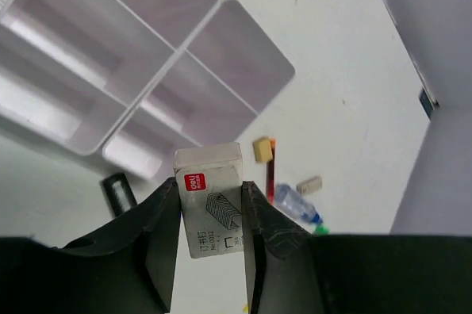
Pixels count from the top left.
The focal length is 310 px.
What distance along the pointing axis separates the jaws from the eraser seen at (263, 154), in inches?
7.8 in forward.
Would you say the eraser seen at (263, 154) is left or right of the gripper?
Right, that's it.
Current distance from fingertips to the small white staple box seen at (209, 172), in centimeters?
1.8 cm.
